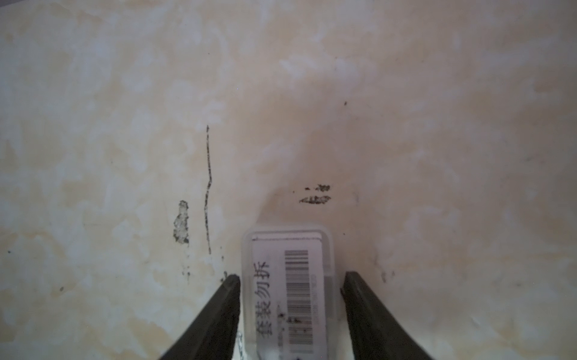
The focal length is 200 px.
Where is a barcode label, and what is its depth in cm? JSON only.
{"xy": [287, 259], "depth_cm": 8.9}
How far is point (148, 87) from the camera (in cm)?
12.3
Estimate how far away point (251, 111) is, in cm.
11.3
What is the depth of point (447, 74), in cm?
10.0
